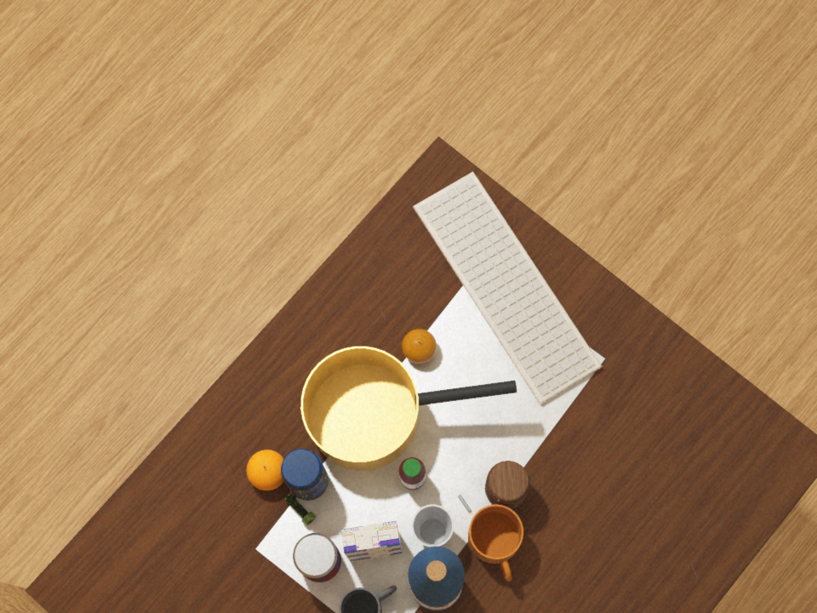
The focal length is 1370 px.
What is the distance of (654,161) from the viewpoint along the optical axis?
3509mm

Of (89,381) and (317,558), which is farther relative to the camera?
(89,381)

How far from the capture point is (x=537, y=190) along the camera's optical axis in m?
3.494

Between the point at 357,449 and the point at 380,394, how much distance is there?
106 millimetres

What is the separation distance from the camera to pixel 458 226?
2512 millimetres

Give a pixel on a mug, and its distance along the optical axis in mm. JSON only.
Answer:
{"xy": [364, 600], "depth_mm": 2349}

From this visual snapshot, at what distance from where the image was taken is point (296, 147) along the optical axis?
11.606 ft

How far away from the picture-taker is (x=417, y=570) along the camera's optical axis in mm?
2109

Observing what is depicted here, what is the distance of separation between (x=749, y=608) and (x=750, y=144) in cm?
116.5

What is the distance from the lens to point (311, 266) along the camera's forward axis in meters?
3.452

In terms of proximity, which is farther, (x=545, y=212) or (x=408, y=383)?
(x=545, y=212)

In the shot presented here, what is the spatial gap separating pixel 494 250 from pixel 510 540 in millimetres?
521

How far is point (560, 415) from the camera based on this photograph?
2.432 meters

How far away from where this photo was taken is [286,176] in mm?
3517

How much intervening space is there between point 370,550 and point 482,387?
0.329 m

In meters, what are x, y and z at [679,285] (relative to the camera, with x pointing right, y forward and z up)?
(0.676, 3.421, 0.052)

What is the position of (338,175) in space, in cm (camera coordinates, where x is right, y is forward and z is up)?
(-18.0, 351.5, 33.5)

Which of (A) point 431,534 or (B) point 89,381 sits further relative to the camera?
(B) point 89,381
